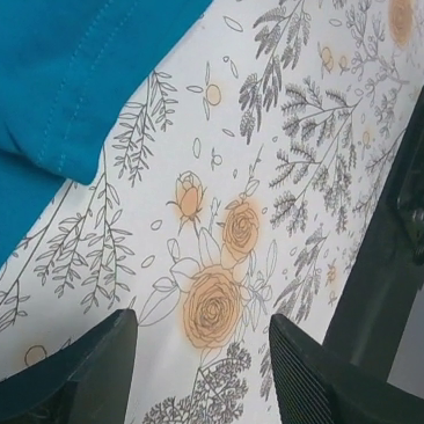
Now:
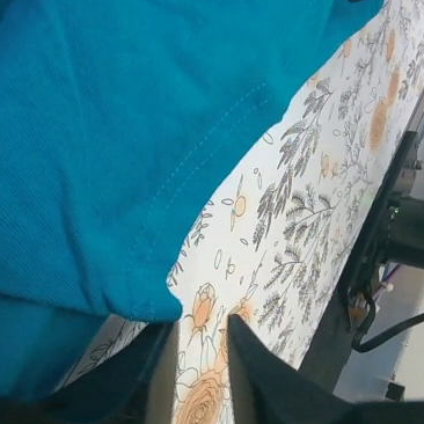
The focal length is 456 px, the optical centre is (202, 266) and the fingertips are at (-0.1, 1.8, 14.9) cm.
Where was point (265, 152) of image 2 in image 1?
[234, 39]
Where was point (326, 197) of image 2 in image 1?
[337, 94]
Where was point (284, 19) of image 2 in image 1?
out of view
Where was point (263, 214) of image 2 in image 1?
[248, 106]
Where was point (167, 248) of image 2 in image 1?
[101, 108]
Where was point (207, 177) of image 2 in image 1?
[136, 42]
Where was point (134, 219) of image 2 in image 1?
[50, 72]
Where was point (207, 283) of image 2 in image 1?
[189, 171]
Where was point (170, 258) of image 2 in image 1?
[107, 119]
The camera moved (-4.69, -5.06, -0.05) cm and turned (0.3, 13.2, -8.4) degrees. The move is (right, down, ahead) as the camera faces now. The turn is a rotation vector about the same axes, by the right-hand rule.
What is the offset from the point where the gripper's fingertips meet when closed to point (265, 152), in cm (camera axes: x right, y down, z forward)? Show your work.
Same point in image 1: (234, 39)
Lens distortion: small
Corrected for the turn = (234, 39) rotated by (-0.3, -13.2, 8.4) degrees = (162, 41)
Parallax in y = 41 − 152 = -111 px
Pixels from centre = 41 − 266 = -225 px
Depth = (focal length × move down − pixels from centre × move ahead) ÷ parallax = (456 × (-5.06) − (-225) × (-0.05)) ÷ (-111) = (-2307.36 − 11.25) ÷ (-111) = -2318.61 ÷ (-111) = 20.9 cm
Right of the camera = (x − centre x) × depth ÷ focal length = (265 − 202) × 20.9 ÷ 456 = 2.9 cm
Down from the camera = (y − centre y) × depth ÷ focal length = (152 − 266) × 20.9 ÷ 456 = -5.2 cm
Offset = (right, down, depth) − fingertips = (2.9, -5.2, 20.9) − (-0.1, 1.8, 14.9) = (3.0, -7.0, 6.0) cm
Would closing now pinch that exact spot? no
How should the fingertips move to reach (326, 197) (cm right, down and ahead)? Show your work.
Same point in image 1: (337, 94)
Lens distortion: small
Corrected for the turn = (337, 94) rotated by (-0.3, -13.2, 8.4) degrees = (250, 117)
Parallax in y = 117 − 197 = -80 px
Pixels from centre = 117 − 266 = -149 px
Depth = (focal length × move down − pixels from centre × move ahead) ÷ parallax = (456 × (-5.06) − (-149) × (-0.05)) ÷ (-80) = (-2307.36 − 7.45) ÷ (-80) = -2314.81 ÷ (-80) = 28.9 cm
Right of the camera = (x − centre x) × depth ÷ focal length = (326 − 202) × 28.9 ÷ 456 = 7.9 cm
Down from the camera = (y − centre y) × depth ÷ focal length = (197 − 266) × 28.9 ÷ 456 = -4.4 cm
Offset = (right, down, depth) − fingertips = (7.9, -4.4, 28.9) − (-0.1, 1.8, 14.9) = (8.0, -6.2, 14.0) cm
Would closing now pinch that exact spot? no
